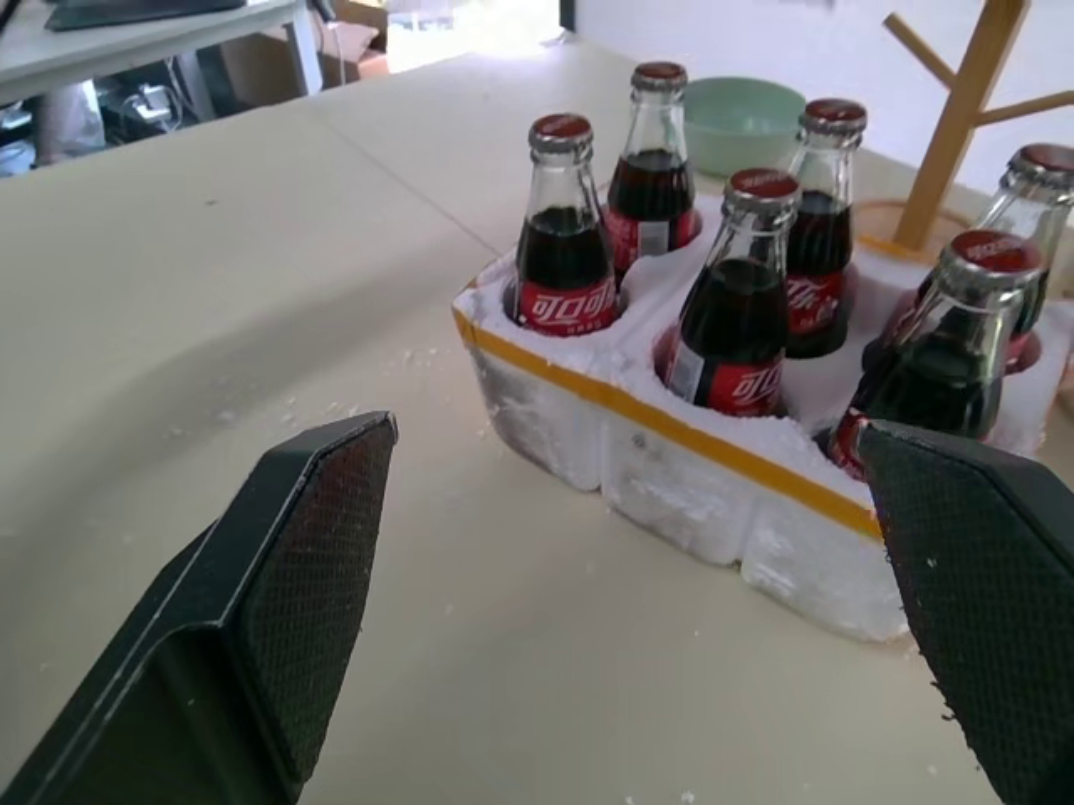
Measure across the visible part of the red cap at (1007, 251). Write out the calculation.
Real span ≈ 2.8 cm
Edges: (954, 251), (1037, 251)
Apparent span = 1037 - 954 = 83 px
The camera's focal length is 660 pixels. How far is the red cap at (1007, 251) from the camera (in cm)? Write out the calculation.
Distance = focal length * real span / apparent span = 660 * 2.8 / 83 = 22.3 cm
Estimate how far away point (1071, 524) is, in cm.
6.5
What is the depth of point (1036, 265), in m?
0.213
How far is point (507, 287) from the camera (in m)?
0.345
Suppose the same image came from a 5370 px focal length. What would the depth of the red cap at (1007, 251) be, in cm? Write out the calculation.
Distance = focal length * real span / apparent span = 5370 * 2.8 / 83 = 181.2 cm
